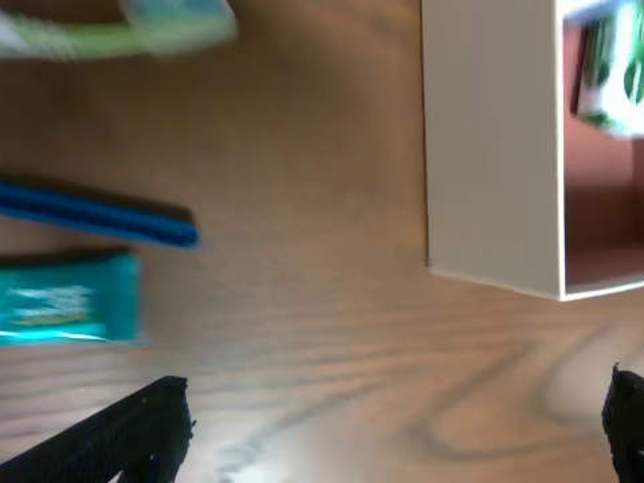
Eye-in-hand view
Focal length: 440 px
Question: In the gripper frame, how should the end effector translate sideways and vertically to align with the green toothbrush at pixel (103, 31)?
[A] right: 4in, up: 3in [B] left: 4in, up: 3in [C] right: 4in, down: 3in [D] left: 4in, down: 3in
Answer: [B] left: 4in, up: 3in

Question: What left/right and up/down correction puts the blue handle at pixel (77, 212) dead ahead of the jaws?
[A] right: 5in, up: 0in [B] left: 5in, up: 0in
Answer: [B] left: 5in, up: 0in

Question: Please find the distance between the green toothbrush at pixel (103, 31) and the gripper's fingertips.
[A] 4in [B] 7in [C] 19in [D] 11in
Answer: [B] 7in

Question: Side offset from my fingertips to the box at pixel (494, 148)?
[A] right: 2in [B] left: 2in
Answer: [A] right: 2in

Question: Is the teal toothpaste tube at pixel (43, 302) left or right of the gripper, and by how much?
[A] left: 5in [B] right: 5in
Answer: [A] left: 5in

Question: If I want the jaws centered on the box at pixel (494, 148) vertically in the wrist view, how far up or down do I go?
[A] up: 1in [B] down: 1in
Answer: [A] up: 1in

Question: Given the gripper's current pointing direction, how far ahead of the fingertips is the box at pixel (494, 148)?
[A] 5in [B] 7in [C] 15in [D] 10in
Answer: [A] 5in

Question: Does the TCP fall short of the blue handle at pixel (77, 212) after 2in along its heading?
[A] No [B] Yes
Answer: [B] Yes

